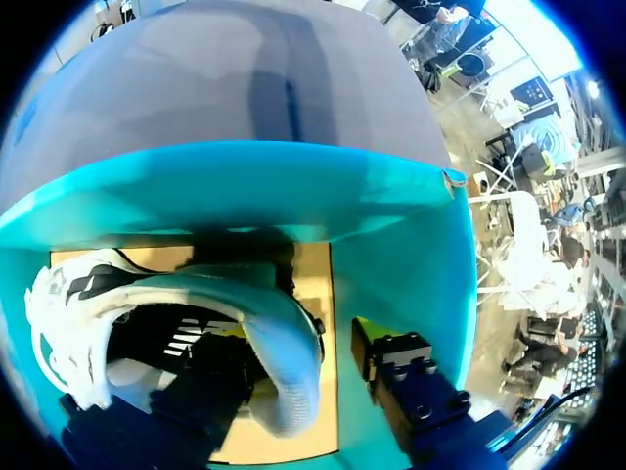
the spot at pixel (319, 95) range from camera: 21.1 cm
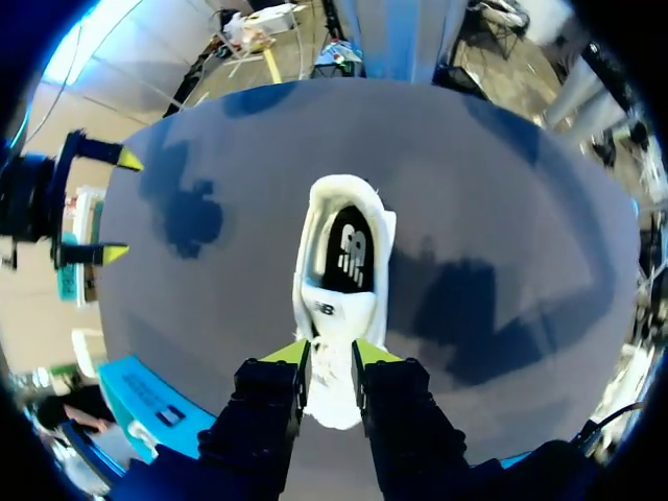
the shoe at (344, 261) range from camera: 22.7 cm
